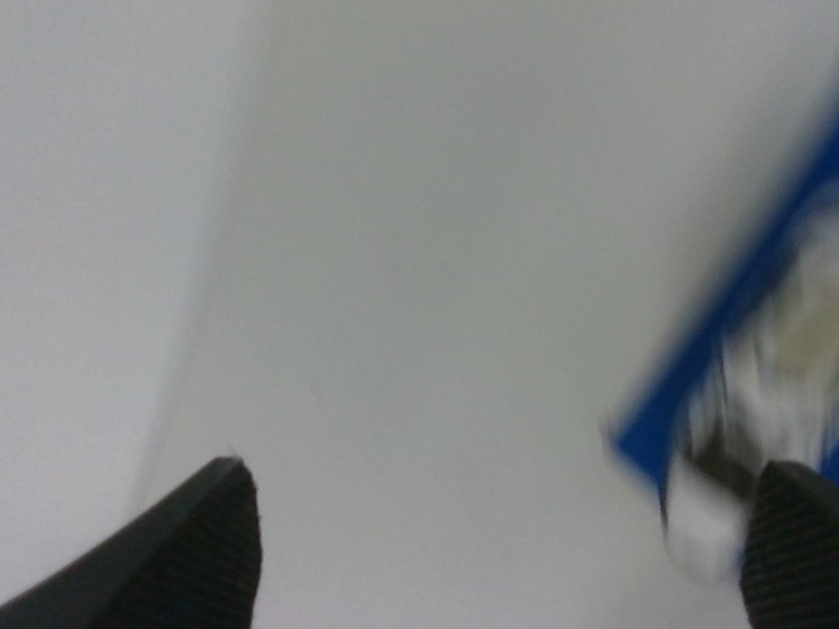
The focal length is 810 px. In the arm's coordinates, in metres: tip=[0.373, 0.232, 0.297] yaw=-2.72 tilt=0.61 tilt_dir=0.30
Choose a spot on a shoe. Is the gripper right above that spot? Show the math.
Shoe: pixel (807, 341)
Spot straight below the gripper: (825, 260)
Offset right in the image ≈ -0.001 m
Offset up in the image ≈ -0.028 m
Image right, in the arm's axes = (cos(yaw), sin(yaw)) = (cos(-2.72), sin(-2.72)) = (-0.912, -0.409)
Image up, in the arm's axes = (-sin(yaw), cos(yaw)) = (0.409, -0.912)
Move = offset right × image right + offset up × image up = -0.001 × (-0.912, -0.409) + (-0.028) × (0.409, -0.912) = (-0.011, 0.026) m
Goal = tip + move = (0.373, 0.232) + (-0.011, 0.026) = (0.362, 0.258) m
Length of the move = √((-0.011)² + 0.026²) = 0.028 m
Lined up (within 0.02 m)? 0.028 ≥ 0.02, so no
